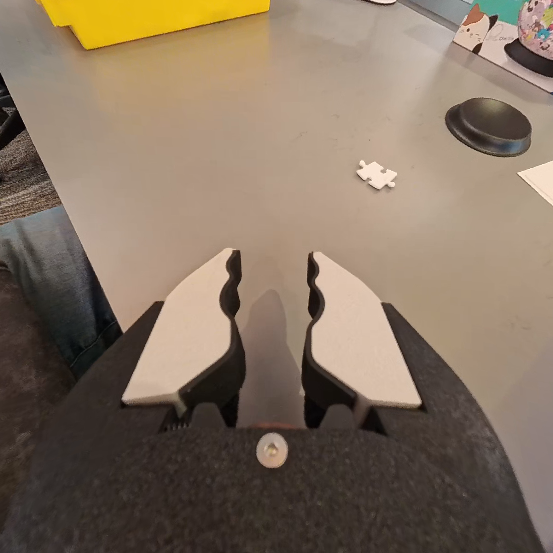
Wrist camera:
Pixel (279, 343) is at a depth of 0.167 metres.
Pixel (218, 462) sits 0.048 metres from the camera.
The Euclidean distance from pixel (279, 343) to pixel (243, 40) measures 0.399 metres.
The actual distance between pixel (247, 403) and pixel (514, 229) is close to 0.263 metres.
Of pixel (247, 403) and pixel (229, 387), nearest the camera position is pixel (229, 387).
